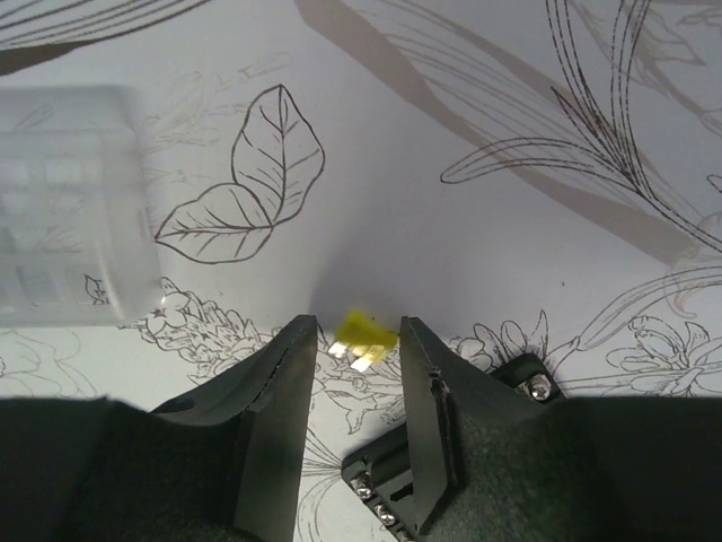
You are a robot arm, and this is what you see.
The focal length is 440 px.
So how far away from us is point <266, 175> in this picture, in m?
Looks like 0.141 metres.

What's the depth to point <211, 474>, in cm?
5.4 centimetres, roughly.

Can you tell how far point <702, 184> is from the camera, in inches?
That's 5.4 inches.

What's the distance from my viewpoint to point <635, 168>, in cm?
I'd say 13.6 centimetres.

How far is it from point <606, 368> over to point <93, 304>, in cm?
18.4 centimetres or so.

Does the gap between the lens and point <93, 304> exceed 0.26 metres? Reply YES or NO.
NO.

